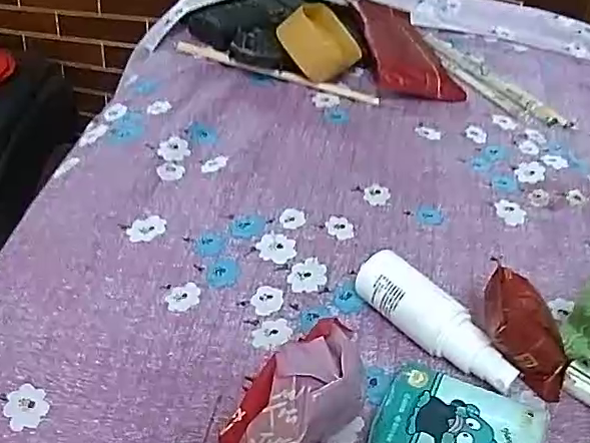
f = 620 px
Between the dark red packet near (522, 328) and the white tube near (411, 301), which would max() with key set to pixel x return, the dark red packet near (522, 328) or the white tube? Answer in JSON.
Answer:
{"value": "the dark red packet"}
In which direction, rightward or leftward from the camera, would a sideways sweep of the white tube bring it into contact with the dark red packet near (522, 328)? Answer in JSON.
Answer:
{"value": "rightward"}
